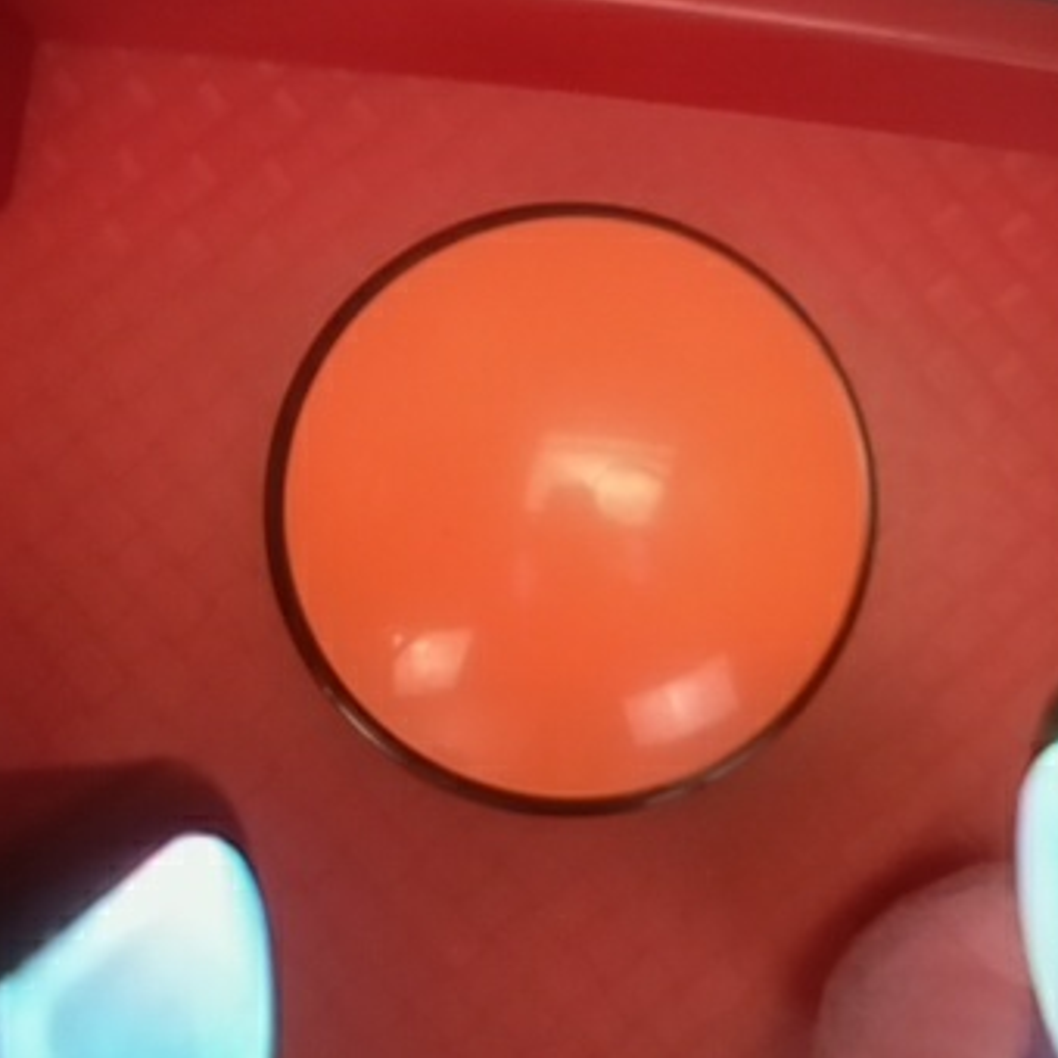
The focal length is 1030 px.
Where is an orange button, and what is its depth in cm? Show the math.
Pixel: (571, 505)
Edges: (316, 357), (830, 655)
Size in the image = √((830 - 316)² + (655 - 357)²) = 594 px
True size ≈ 7.3 cm
Depth = focal length · true size / size in the image = 1030 · 7.3 / 594 = 12.7 cm
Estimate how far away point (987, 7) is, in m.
0.152
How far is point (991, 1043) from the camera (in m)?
0.131
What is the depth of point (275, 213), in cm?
15.5
